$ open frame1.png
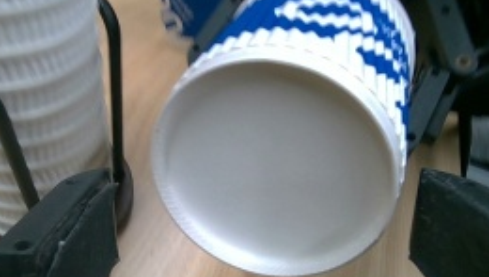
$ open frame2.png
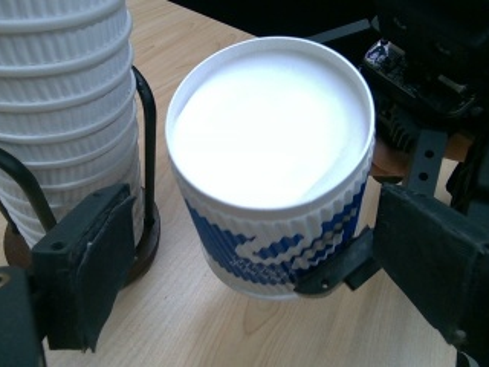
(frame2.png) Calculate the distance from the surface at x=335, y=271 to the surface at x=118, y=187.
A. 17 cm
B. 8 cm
B
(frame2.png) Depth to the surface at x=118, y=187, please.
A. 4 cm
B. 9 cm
B
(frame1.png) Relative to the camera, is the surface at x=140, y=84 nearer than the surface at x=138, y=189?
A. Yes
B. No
B
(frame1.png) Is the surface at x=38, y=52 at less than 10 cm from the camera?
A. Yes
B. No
B
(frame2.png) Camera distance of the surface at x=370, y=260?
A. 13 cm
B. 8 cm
A
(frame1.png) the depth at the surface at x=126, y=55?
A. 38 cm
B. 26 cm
A
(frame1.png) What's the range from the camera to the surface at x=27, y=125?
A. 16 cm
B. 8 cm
A
